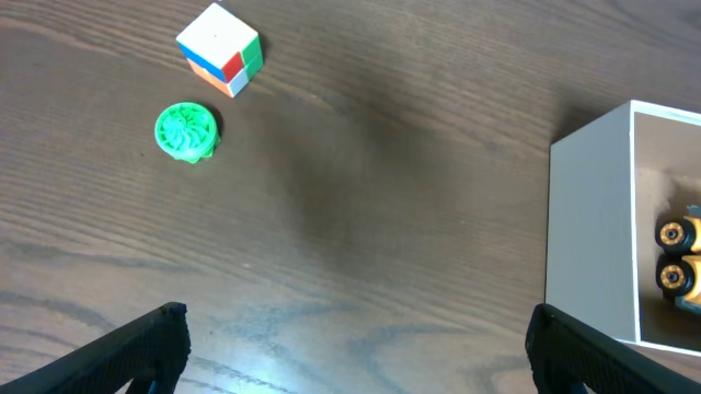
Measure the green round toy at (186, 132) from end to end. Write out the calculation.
True span ≈ 5.5 cm
Edge pixels: (174, 104), (198, 159)
Apparent span = √((198 − 174)² + (159 − 104)²) = 60 px
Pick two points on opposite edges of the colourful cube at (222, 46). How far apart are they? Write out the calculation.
True span ≈ 6.4 cm
Edge pixels: (199, 74), (243, 23)
Apparent span = √((243 − 199)² + (74 − 23)²) = 67 px
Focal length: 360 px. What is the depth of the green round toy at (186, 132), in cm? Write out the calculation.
Depth = focal length × true span ÷ apparent span = 360 × 5.5 ÷ 60 = 33.0 cm
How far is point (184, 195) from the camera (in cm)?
32.4
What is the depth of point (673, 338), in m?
0.34
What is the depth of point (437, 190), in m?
0.35
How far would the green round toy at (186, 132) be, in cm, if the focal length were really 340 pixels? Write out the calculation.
Depth = focal length × true span ÷ apparent span = 340 × 5.5 ÷ 60 = 31.2 cm
